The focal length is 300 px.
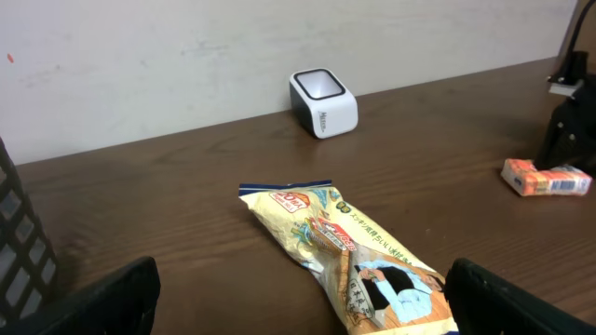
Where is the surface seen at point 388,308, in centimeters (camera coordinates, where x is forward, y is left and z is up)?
(19.3, -5.7, -9.0)

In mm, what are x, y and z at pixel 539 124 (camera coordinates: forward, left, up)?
(527, -421, 78)

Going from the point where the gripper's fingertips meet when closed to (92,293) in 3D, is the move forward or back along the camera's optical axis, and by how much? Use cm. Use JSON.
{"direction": "back", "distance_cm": 2.3}

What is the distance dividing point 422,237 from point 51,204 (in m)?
0.47

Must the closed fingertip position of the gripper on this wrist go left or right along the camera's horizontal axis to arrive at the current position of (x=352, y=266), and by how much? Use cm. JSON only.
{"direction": "right", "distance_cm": 3.7}

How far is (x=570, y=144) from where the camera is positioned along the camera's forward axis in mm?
341

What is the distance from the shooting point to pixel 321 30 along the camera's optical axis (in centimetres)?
58.0

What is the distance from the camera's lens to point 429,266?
291mm

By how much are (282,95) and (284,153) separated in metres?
0.18

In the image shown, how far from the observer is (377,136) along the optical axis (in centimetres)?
51.9

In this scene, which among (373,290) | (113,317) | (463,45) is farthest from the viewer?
(463,45)

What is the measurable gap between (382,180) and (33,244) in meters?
0.37

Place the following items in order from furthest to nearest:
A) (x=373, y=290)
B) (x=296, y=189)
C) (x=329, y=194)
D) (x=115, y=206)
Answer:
(x=115, y=206) > (x=329, y=194) > (x=296, y=189) > (x=373, y=290)

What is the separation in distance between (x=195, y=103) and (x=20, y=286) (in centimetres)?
40.9

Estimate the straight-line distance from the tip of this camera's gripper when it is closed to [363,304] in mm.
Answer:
113

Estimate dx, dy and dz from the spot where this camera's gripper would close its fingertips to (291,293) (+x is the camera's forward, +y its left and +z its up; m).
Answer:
(0.178, 0.007, -0.080)

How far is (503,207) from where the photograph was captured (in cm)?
35.5

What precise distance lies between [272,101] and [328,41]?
0.16 metres

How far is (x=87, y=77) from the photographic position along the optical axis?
0.48 m

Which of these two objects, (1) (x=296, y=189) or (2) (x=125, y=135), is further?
(2) (x=125, y=135)

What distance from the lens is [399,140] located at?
50.3 centimetres

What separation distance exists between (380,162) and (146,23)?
1.396ft

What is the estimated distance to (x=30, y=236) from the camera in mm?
223

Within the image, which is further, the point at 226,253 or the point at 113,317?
the point at 226,253

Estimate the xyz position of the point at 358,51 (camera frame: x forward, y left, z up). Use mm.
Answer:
(629, -122, 243)

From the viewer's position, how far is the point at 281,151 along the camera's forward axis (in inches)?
19.37

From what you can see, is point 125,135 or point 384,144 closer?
point 384,144
